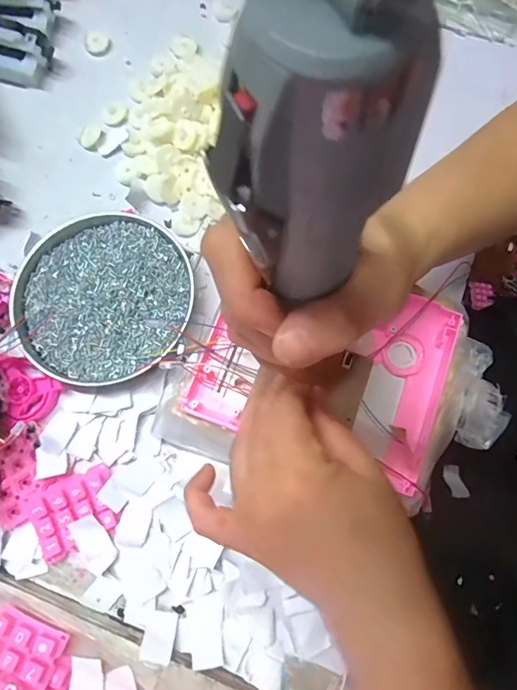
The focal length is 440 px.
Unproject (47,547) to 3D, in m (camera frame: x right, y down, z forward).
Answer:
(-0.146, 0.140, 0.301)

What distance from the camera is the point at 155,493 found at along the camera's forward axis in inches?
12.37

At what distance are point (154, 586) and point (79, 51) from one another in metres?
0.463

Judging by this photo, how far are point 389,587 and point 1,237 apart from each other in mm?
382

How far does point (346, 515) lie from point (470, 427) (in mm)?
168

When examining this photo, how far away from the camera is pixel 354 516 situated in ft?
0.635

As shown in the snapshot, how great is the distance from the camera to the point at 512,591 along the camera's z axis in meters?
0.357

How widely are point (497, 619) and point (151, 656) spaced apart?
274 mm

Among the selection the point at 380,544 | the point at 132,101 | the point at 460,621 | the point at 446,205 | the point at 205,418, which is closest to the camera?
the point at 380,544

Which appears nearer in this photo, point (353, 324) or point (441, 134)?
point (353, 324)

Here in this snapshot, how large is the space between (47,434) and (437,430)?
28.2 centimetres

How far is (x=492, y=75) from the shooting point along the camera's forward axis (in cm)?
42.5

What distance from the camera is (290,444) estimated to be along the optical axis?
0.679ft

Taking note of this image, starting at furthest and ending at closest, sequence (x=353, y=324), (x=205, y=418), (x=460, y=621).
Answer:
(x=460, y=621)
(x=205, y=418)
(x=353, y=324)

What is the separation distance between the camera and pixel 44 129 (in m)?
0.391

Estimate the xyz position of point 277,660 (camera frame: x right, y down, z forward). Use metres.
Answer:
(0.013, 0.213, 0.295)

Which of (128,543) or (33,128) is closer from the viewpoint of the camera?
(128,543)

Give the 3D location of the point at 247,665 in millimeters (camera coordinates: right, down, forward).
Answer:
(-7, 214, 292)

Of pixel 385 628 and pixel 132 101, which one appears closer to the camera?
pixel 385 628

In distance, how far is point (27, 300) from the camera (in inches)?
13.30

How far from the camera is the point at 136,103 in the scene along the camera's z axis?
1.303ft

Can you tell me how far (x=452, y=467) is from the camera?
0.401 metres

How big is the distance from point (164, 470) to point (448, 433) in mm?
205
